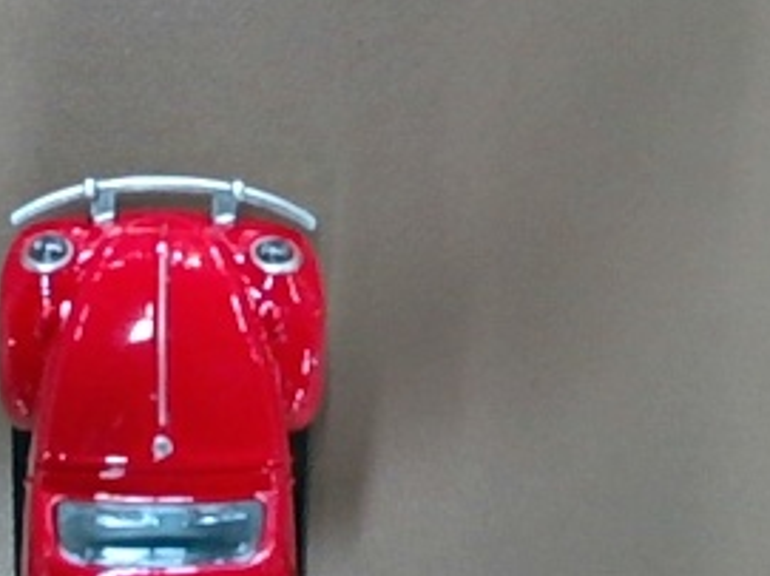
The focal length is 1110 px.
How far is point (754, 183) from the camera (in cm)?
16.6
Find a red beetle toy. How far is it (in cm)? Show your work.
Position in the image: (163, 330)
Opposite edges: (18, 537), (299, 537)
Size in the image = 299 - 18 = 281 px
True size ≈ 3.5 cm
Depth = focal length * true size / size in the image = 1110 * 3.5 / 281 = 13.8 cm
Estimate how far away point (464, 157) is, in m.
0.163
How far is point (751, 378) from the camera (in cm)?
17.1
